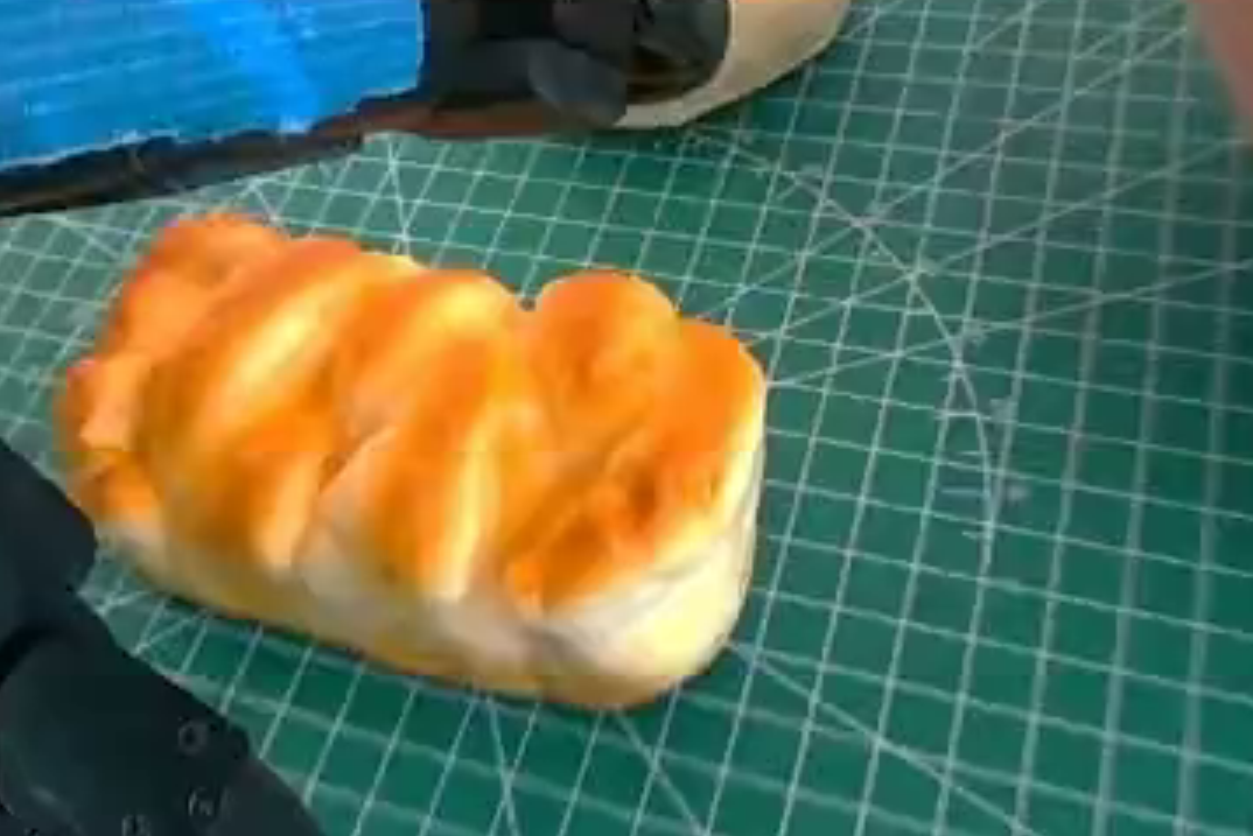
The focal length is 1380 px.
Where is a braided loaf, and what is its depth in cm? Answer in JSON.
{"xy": [414, 487], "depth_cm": 18.8}
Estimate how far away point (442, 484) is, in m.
0.187
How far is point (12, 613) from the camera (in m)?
0.091
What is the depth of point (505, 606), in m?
0.183
